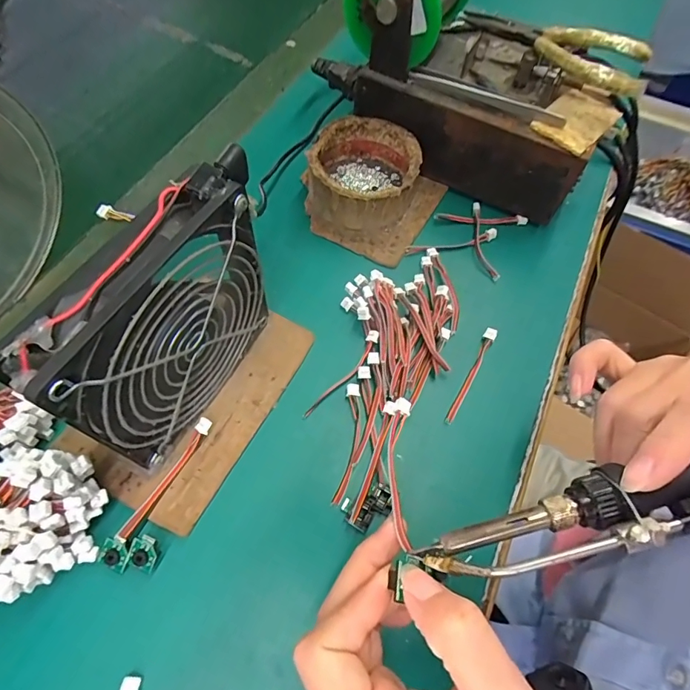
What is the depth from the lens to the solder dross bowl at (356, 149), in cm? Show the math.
Edges: (307, 157), (422, 157)
Real span across the line of sight ≈ 9.0 cm
Apparent span = 422 - 307 = 115 px
Focal length ≈ 430 px
Distance from the camera = focal length * real span / apparent span = 430 * 9.0 / 115 = 33.7 cm
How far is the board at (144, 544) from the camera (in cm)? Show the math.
Edges: (212, 424), (104, 564)
Real span across the line of sight ≈ 9.8 cm
Apparent span = sqrt((212 - 104)^2 + (564 - 424)^2) = 177 px
Distance from the camera = focal length * real span / apparent span = 430 * 9.8 / 177 = 23.8 cm
